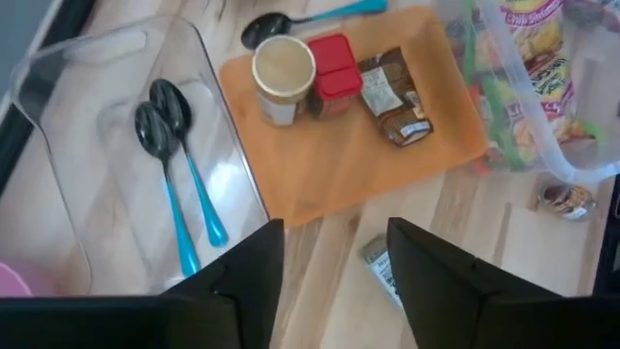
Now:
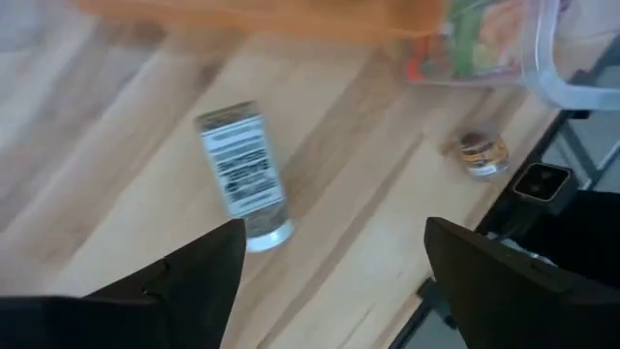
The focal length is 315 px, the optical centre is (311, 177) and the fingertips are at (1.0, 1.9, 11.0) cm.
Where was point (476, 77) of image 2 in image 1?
[526, 167]
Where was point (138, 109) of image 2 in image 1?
[323, 260]
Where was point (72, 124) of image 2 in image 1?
[293, 282]
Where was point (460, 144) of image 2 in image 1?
[545, 200]
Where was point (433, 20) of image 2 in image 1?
[482, 144]
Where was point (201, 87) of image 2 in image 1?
[353, 232]
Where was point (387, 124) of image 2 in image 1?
[479, 207]
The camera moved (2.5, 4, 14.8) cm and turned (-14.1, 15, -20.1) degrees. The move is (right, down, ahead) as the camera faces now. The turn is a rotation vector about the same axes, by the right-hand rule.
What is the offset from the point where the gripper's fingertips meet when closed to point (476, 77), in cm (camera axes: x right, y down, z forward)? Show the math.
Same point in image 1: (526, 167)
Lens distortion: small
Without the rotation = (526, 167) rotated by (14.1, -15, 20.1) degrees = (428, 149)
Shift in y = 149 - 77 = 72 px
Pixels from centre = 149 - 177 = -28 px
Depth = (focal length * move down - pixels from centre * move ahead) / shift = (315 * 4 - (-28) * 14.8) / 72 = (1260 - (-414.4)) / 72 = 1674.4 / 72 = 23.3 cm
Right of the camera = (x - centre x) * depth / focal length = (476 - 311) * 23.3 / 315 = 12.2 cm
Down from the camera = (y - centre y) * depth / focal length = (77 - 177) * 23.3 / 315 = -7.4 cm
From the fingertips = (right, down, depth) - fingertips = (12.2, -7.4, 23.3) - (1.0, 1.9, 11.0) = (11.2, -9.3, 12.3) cm
Is that point where the fingertips would close? no
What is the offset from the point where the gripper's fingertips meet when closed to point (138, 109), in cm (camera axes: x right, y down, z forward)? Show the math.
Same point in image 1: (323, 260)
Lens distortion: small
Without the rotation = (323, 260) rotated by (14.1, -15, 20.1) degrees = (225, 168)
Shift in x = 225 - 138 = 87 px
Pixels from centre = 225 - 311 = -86 px
Depth = (focal length * move right - pixels from centre * move ahead) / shift = (315 * 2.5 - (-86) * 14.8) / 87 = (787.5 - (-1272.8)) / 87 = 2060.3 / 87 = 23.7 cm
Right of the camera ~ -13.2 cm
Down from the camera ~ -5.2 cm
From the fingertips = (right, down, depth) - fingertips = (-13.2, -5.2, 23.7) - (1.0, 1.9, 11.0) = (-14.2, -7.1, 12.7) cm
Is that point where the fingertips would close? no
